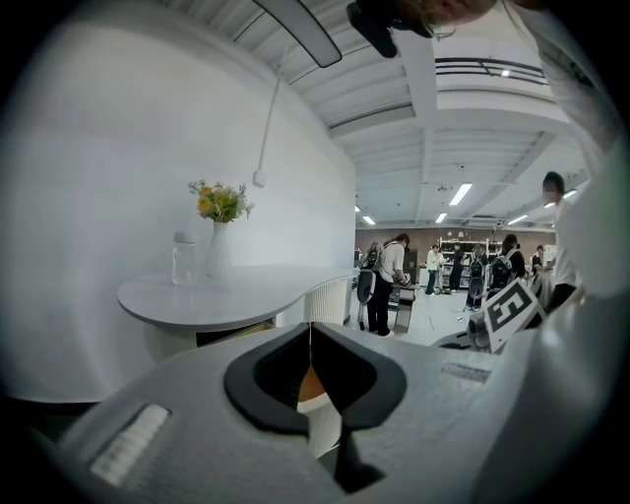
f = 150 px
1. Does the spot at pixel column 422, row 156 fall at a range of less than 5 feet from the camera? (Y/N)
N
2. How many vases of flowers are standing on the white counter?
Just one.
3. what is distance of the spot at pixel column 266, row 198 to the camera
3.3 feet
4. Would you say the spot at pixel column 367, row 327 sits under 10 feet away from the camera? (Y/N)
Y
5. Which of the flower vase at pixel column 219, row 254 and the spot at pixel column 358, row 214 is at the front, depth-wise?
The flower vase at pixel column 219, row 254
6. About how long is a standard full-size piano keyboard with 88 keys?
It is roughly 1.2 metres, or about 4 feet, long.
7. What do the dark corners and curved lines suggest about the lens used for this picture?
It looks like a wide fisheye lens, which bends straight lines and leaves the corners black.
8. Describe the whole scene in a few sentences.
A black-jawed gripper fills the foreground, facing a white curved counter that holds a vase of flowers and a clear container. To the right, several people stand or work in a large bright room with shelves at the back. A person leans in close at the top right, and a black-and-white square marker is visible below.
